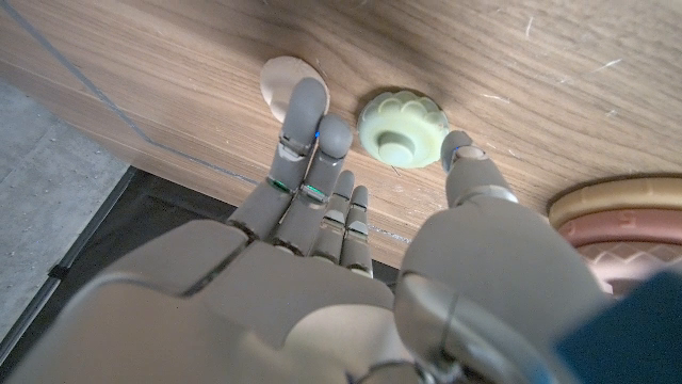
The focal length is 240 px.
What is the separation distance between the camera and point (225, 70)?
7.45 inches

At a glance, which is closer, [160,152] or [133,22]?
[133,22]

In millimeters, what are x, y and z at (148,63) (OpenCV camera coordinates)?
(-175, -113, 212)

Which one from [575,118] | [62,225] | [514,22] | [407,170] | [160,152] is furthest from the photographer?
[62,225]

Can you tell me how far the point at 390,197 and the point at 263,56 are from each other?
0.622 feet

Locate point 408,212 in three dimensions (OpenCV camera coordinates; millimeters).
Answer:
(83, 15, 311)

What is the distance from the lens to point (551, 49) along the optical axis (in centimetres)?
10.7

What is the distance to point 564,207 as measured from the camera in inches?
6.92

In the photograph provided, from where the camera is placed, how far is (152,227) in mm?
598

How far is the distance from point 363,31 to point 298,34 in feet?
0.133

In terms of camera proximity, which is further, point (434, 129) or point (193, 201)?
point (193, 201)

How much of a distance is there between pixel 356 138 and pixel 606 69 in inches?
5.84

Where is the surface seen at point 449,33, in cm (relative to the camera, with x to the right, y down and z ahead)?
(5.0, -7.5, 11.5)

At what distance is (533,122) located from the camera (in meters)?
0.141

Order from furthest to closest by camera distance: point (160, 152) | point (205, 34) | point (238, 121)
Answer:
point (160, 152) → point (238, 121) → point (205, 34)

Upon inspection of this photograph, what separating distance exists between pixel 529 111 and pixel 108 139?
2.164 feet

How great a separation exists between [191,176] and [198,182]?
24mm

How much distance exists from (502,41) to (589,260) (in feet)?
0.470

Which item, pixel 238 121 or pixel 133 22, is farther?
pixel 238 121

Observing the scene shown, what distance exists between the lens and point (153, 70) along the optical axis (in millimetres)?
220

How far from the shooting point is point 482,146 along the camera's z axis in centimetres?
17.0

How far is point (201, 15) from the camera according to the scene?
15.2 centimetres

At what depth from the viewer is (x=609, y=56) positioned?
103 mm
